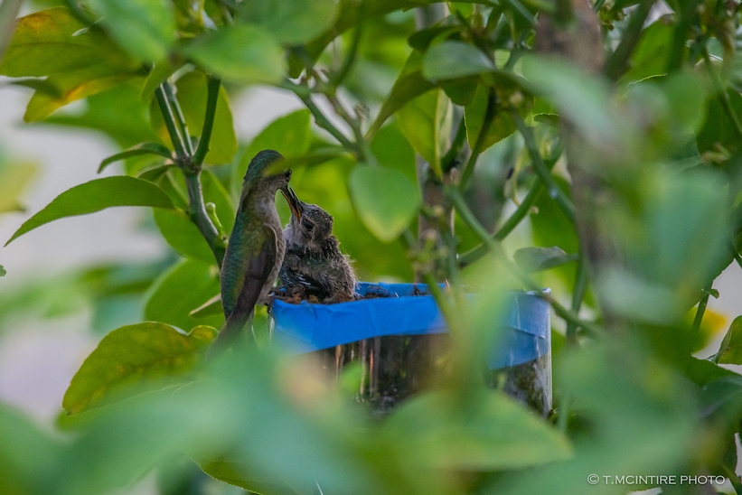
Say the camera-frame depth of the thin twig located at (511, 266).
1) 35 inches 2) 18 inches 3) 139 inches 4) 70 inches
2
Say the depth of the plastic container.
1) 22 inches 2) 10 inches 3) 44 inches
1
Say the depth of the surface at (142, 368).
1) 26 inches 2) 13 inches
1
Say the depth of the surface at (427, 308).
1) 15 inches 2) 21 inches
2
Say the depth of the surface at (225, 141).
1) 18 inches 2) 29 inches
2
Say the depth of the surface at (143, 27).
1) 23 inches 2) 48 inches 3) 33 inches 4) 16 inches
4
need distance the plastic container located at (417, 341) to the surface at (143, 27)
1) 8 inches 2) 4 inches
1
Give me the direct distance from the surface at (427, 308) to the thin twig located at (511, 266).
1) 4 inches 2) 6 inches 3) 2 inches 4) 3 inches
1
